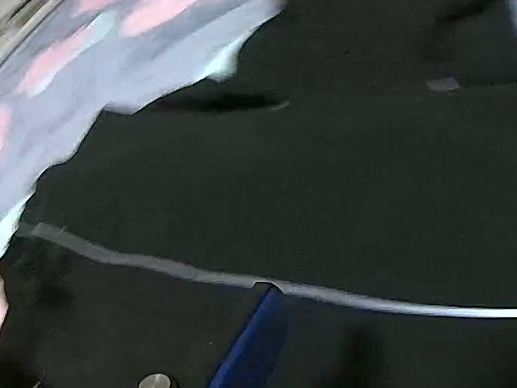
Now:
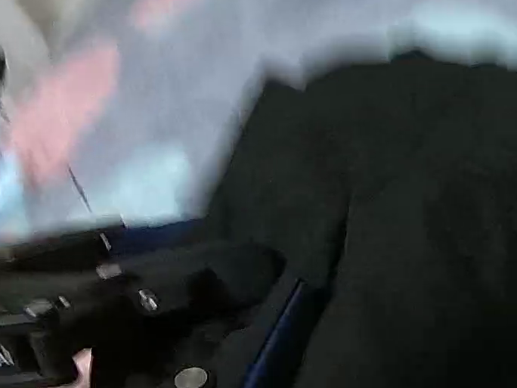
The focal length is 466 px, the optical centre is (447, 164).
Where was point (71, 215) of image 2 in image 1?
out of view
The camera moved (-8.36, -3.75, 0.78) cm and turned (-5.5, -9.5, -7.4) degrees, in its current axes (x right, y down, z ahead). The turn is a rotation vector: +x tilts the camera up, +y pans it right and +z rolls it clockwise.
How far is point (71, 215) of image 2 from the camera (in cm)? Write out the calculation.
Same point in image 1: out of view, so can't triangulate
Estimated depth ≈ 36.5 cm
